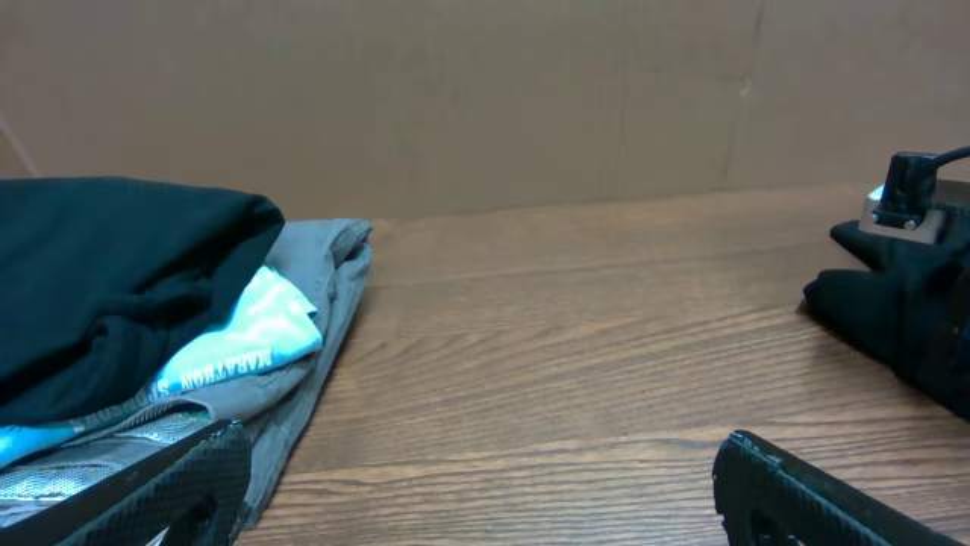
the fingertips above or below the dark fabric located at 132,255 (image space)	below
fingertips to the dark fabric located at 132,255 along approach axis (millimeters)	187
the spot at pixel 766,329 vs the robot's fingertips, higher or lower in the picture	higher
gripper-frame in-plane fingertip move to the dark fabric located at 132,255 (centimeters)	21 left, 4 down
